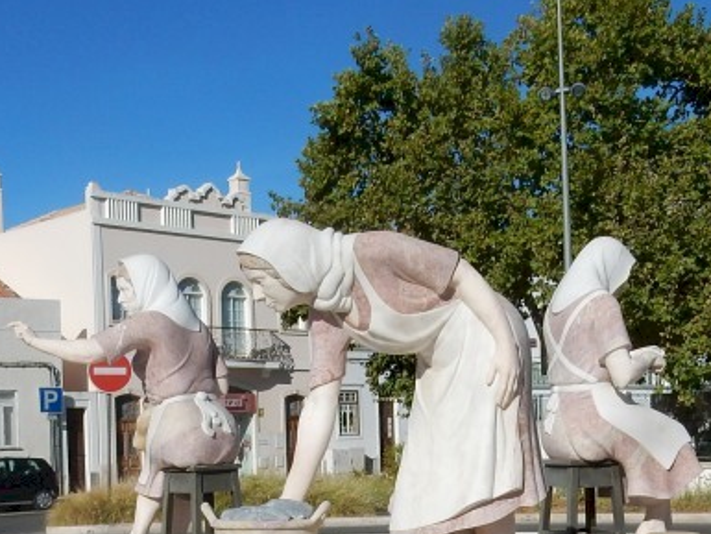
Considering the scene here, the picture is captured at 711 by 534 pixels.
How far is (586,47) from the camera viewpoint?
24391 mm

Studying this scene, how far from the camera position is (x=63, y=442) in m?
29.1

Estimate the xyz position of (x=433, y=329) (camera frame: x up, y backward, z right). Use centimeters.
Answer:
(-27, -515, 34)

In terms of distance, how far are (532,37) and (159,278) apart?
18.3 metres

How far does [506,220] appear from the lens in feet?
79.8

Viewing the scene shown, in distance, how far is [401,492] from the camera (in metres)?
5.09

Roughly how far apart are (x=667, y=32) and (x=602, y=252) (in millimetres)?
17910

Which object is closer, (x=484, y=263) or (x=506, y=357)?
(x=506, y=357)

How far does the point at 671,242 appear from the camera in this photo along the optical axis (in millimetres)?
22474

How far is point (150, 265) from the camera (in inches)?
342

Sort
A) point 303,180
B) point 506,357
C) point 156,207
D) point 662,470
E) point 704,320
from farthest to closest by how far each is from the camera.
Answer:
1. point 156,207
2. point 303,180
3. point 704,320
4. point 662,470
5. point 506,357

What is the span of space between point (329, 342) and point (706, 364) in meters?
19.1

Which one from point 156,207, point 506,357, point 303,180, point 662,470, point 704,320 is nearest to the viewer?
point 506,357

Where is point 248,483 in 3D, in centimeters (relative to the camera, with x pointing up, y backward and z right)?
(-319, -1735, -158)

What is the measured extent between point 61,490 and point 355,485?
1345 centimetres

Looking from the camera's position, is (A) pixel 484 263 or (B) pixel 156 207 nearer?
(A) pixel 484 263

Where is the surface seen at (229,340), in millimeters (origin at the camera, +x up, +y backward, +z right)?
(-2192, -35019, -3706)

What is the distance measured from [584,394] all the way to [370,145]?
18.8 meters

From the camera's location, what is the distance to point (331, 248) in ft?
16.5

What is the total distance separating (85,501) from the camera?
1701 cm

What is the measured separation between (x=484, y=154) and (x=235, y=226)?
12841 mm

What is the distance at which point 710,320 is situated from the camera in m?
22.3

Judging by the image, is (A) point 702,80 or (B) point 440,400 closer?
(B) point 440,400
